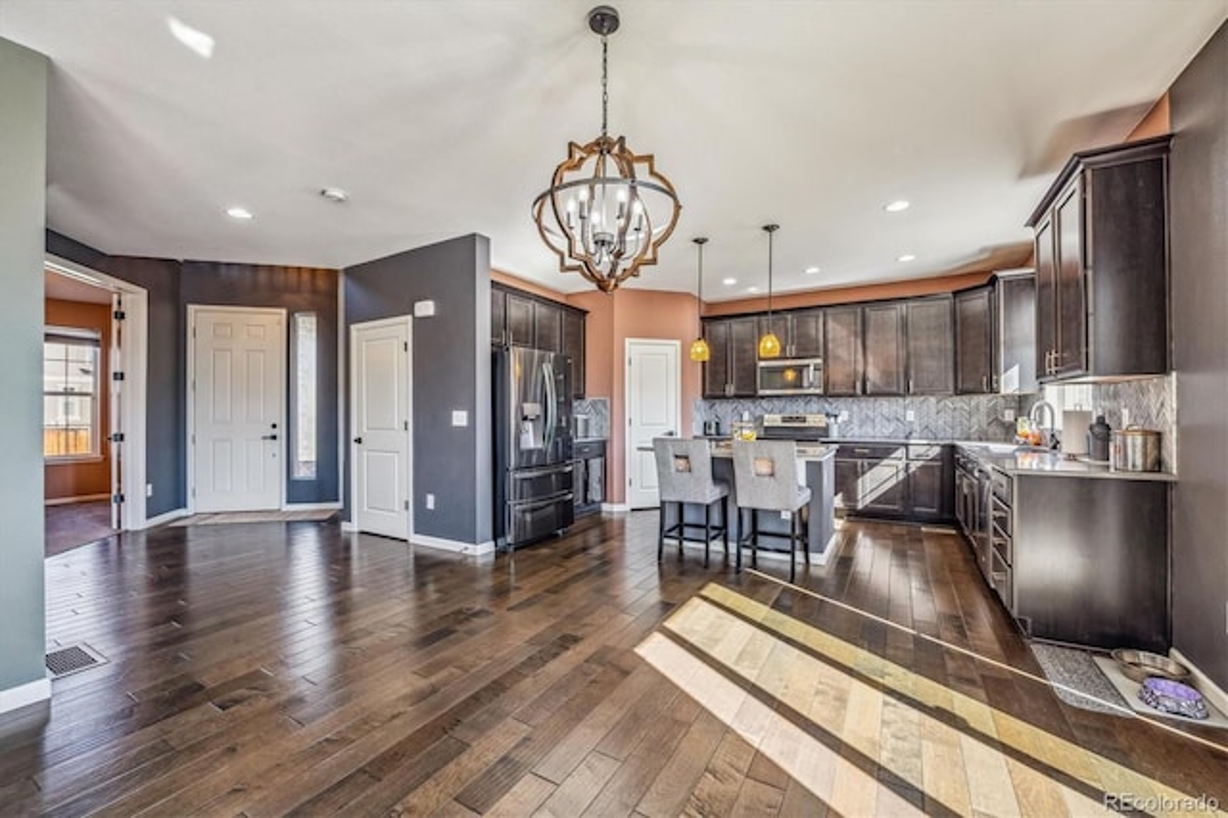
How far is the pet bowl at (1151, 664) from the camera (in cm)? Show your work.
Opposite edges: (1118, 664), (1189, 672)
True size ≈ 32.4 cm
Size in the image = √((1189 − 1118)² + (672 − 664)²) = 71 px
Focal length ≈ 540 px
Distance = focal length × true size ÷ size in the image = 540 × 32.4 ÷ 71 = 246.4 cm
